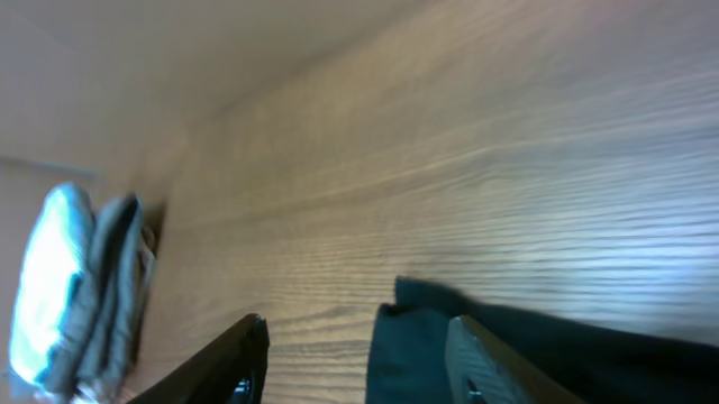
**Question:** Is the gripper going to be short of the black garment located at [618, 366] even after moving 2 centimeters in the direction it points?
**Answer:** Yes

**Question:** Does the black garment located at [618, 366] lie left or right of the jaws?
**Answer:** Right

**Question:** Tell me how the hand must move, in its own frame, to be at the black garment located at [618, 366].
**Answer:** Right by 12.1 centimeters / down by 6.8 centimeters / forward by 4.9 centimeters

